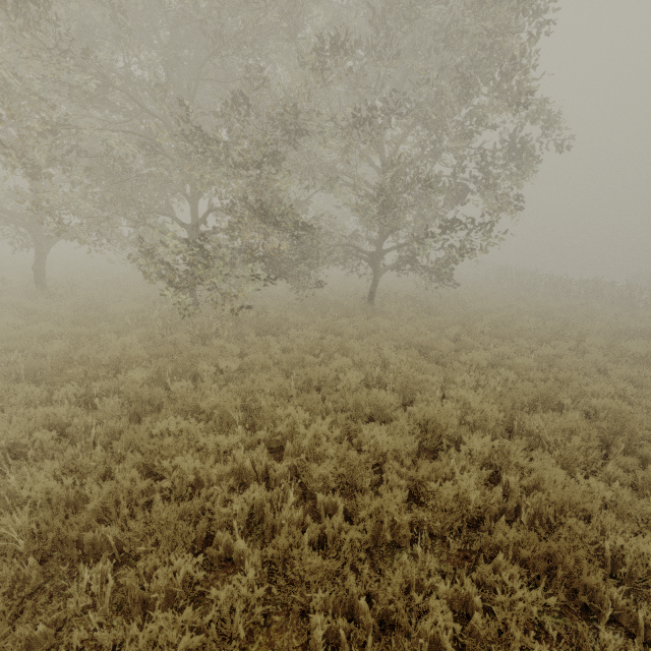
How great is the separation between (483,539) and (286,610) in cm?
224

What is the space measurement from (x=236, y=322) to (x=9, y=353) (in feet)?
18.7

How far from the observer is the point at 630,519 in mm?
3840

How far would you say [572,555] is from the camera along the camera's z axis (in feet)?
10.0

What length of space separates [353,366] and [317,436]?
342 cm

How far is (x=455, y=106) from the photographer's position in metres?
10.7

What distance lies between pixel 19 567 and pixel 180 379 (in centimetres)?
427

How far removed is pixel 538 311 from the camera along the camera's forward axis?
53.5 feet

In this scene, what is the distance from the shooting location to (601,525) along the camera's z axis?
12.3 feet

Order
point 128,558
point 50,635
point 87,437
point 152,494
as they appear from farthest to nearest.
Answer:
point 87,437 → point 152,494 → point 128,558 → point 50,635

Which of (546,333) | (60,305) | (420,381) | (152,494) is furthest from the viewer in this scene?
(546,333)

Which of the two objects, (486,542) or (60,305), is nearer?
(486,542)

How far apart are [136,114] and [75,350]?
6.77 m

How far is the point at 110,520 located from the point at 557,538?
503 cm

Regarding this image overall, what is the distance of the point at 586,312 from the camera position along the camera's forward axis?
16.7 meters

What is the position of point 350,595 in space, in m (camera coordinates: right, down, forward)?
(0.22, 2.36, 2.84)

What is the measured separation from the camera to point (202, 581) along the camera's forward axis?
3146 millimetres

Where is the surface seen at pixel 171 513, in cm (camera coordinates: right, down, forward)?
(-140, 170, 296)

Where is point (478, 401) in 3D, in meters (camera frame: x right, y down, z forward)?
(2.72, 1.35, 5.79)

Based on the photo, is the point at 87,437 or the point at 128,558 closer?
the point at 128,558

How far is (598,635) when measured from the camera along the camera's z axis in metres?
2.92

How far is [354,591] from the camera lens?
111 inches
